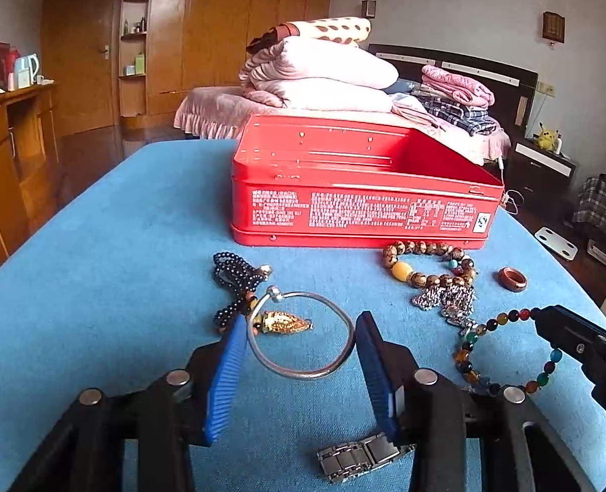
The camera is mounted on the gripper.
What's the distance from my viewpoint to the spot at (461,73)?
2.1 m
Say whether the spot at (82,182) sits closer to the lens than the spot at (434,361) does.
no
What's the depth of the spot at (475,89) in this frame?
1.4 m
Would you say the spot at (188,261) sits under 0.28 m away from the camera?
yes
